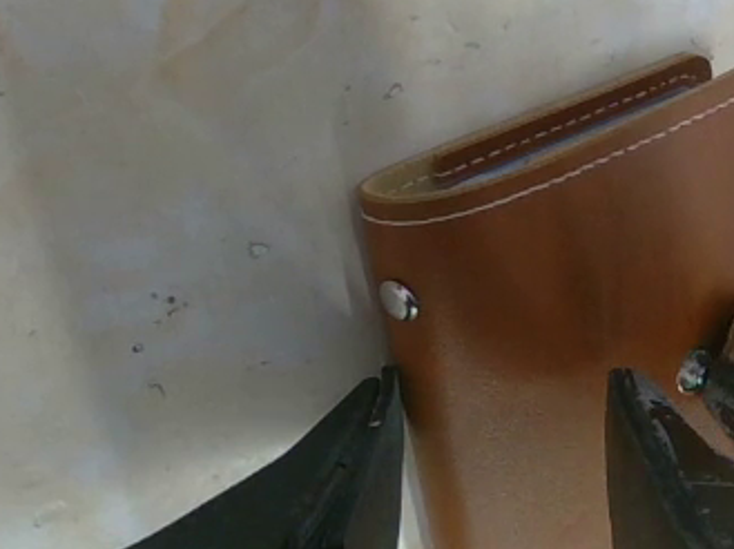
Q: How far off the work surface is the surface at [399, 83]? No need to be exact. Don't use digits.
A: zero millimetres
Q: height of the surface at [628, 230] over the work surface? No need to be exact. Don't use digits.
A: sixteen millimetres
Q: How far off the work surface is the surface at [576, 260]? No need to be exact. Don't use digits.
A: sixteen millimetres
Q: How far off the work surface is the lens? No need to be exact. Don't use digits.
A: one hundred seventeen millimetres
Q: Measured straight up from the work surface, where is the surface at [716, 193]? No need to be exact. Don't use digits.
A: sixteen millimetres
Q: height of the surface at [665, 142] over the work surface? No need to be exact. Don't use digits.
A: sixteen millimetres
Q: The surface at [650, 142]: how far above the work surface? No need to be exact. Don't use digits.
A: sixteen millimetres
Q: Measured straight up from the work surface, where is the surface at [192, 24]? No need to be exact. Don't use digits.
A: zero millimetres
